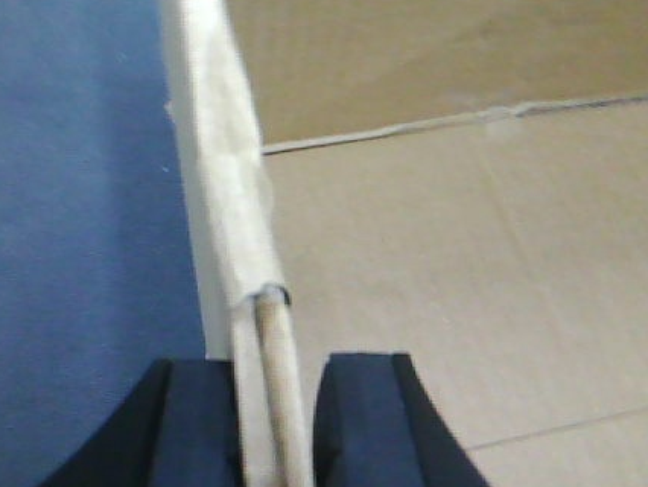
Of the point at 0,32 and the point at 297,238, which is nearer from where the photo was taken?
the point at 297,238

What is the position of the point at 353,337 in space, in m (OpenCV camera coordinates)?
(0.012, 0.038, 0.315)

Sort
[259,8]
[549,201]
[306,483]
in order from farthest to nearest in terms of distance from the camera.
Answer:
1. [549,201]
2. [259,8]
3. [306,483]

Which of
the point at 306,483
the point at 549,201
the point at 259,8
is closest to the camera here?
the point at 306,483

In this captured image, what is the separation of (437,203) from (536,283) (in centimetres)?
5.4

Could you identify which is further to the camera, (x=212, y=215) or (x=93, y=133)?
(x=93, y=133)

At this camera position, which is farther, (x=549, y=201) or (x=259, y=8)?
(x=549, y=201)

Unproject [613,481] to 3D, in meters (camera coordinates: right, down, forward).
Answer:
(0.108, 0.089, 0.304)

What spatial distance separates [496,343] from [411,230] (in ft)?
0.194

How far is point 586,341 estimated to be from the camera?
12.88 inches

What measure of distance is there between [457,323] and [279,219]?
87 millimetres

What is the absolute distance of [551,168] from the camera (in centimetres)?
36.5

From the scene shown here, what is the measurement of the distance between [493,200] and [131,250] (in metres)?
0.178

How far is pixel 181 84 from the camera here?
11.5 centimetres

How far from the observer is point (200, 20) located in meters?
0.106

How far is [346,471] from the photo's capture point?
83mm

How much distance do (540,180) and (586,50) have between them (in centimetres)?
6.1

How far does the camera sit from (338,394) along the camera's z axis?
0.095 metres

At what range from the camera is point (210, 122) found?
105mm

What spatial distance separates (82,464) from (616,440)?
27.4 cm

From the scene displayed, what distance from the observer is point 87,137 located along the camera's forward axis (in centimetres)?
42.0

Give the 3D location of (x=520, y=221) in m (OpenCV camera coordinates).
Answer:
(0.088, -0.010, 0.349)

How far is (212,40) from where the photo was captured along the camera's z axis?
0.348 ft
